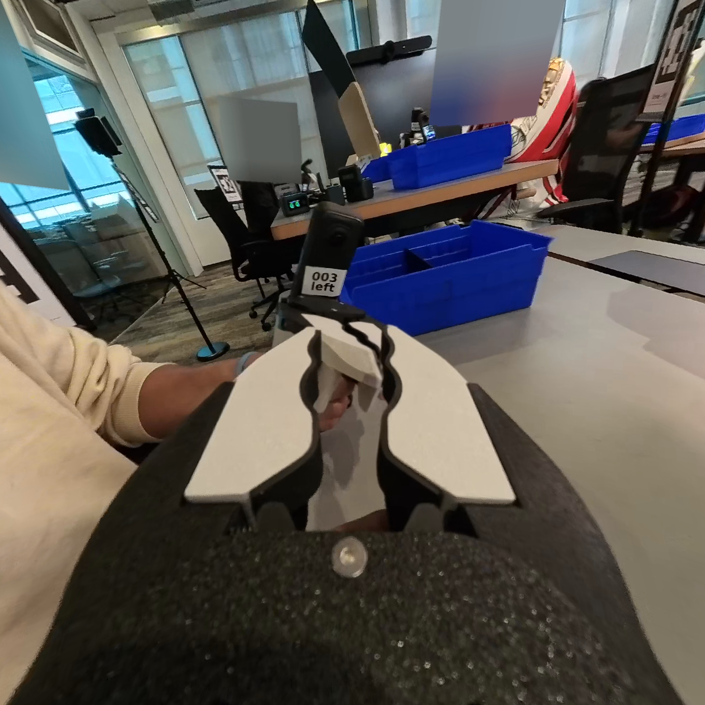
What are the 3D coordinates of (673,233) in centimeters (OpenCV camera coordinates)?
(238.6, -88.5, 219.8)

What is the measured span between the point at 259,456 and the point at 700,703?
0.234 metres

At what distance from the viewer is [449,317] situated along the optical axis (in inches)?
17.32

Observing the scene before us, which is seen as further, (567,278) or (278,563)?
(567,278)

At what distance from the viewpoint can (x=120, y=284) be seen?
3928 millimetres

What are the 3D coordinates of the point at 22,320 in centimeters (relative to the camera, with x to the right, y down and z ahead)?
(-33.0, -3.3, 29.6)

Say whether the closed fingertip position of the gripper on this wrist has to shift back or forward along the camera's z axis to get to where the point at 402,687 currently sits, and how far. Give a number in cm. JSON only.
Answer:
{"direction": "back", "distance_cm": 10.6}

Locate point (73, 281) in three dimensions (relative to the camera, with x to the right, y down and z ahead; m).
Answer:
(-3.288, -0.834, 3.491)

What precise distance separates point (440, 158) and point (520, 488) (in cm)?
93.6

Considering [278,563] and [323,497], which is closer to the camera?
[278,563]

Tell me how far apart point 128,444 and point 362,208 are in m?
0.659

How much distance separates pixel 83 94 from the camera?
350.2 centimetres

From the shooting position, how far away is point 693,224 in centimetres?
207.6

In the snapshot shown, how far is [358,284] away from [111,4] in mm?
5080

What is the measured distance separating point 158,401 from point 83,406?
0.072 m

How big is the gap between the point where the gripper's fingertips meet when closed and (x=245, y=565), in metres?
0.107

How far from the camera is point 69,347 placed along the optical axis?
333mm

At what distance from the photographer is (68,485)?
23.6 centimetres

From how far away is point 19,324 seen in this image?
0.958 feet

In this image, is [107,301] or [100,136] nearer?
[100,136]

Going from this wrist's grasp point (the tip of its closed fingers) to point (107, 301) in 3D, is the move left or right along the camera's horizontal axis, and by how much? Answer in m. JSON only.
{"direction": "left", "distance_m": 2.975}

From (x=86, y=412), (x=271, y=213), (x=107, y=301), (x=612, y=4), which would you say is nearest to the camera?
(x=86, y=412)

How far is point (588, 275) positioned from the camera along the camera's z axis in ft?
1.672

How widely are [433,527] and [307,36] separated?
5.110ft

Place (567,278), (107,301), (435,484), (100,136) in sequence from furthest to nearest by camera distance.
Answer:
1. (107,301)
2. (100,136)
3. (567,278)
4. (435,484)

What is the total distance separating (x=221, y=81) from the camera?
386.9cm

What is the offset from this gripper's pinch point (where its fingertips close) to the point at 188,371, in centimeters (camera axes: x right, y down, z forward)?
(-20.6, 3.3, 22.8)
